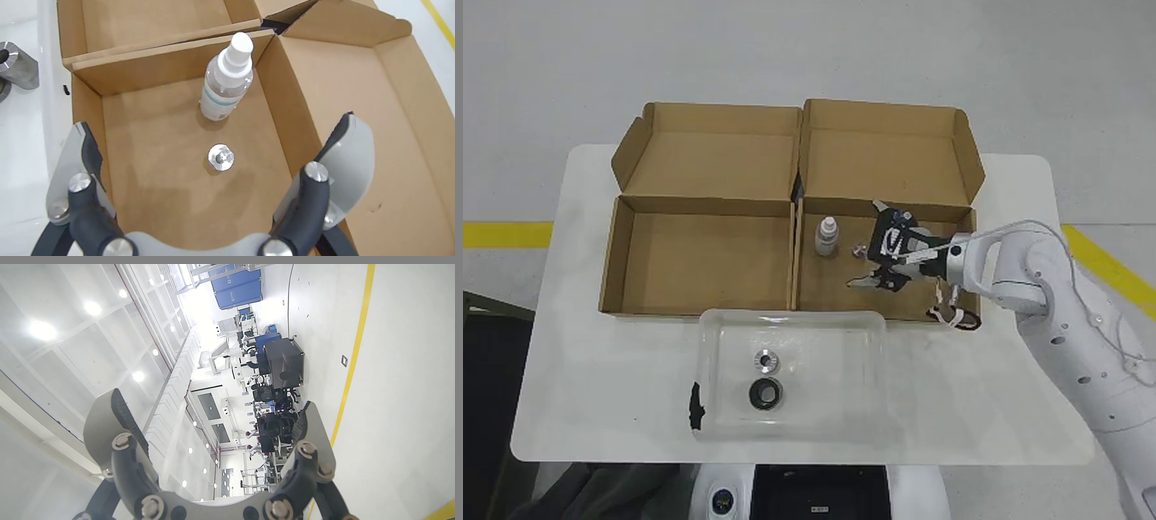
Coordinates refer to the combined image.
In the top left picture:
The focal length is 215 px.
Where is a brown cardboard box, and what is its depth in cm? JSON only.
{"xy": [151, 171], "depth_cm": 24.3}
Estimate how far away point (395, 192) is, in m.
0.218
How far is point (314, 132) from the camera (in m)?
0.202
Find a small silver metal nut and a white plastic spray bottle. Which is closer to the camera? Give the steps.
Small silver metal nut: at (219, 156), depth ≈ 24.9 cm
White plastic spray bottle: at (227, 82), depth ≈ 16.6 cm
Depths: 16.6 < 24.9
Closer to the camera: white plastic spray bottle
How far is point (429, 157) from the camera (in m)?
0.273
